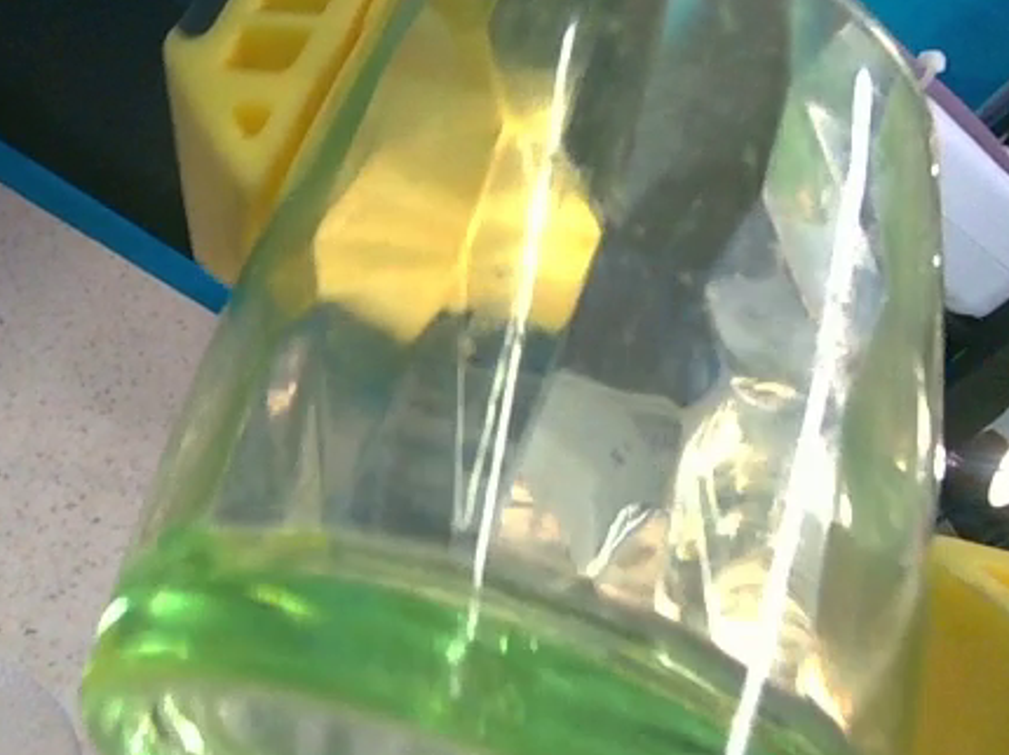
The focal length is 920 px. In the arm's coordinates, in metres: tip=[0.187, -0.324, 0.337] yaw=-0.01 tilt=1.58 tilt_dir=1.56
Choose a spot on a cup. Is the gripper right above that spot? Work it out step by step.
Cup: pixel (571, 388)
Going straight down, the gripper lands at: (394, 580)
Gap right in the image ≈ -0.006 m (as if seen from straight overhead; perspective puts the point's pixel right of the landing spot)
Gap up in the image ≈ -0.009 m (as if seen from straight overhead; perspective puts the point's pixel above the landing spot)
Image right, in the arm's axes = (cos(yaw), sin(yaw)) = (cos(-0.01), sin(-0.01)) = (1.000, -0.010)
Image up, in the arm's axes = (-sin(yaw), cos(yaw)) = (0.010, 1.000)
Move = gap right × image right + gap up × image up = -0.006 × (1.000, -0.010) + (-0.009) × (0.010, 1.000) = (-0.006, -0.009) m
Goal = tip + move = (0.187, -0.324) + (-0.006, -0.009) = (0.181, -0.333) m
Distance to move = √((-0.006)² + (-0.009)²) = 0.011 m
Lined up (within 0.02 m)? 0.011 < 0.02, so yes
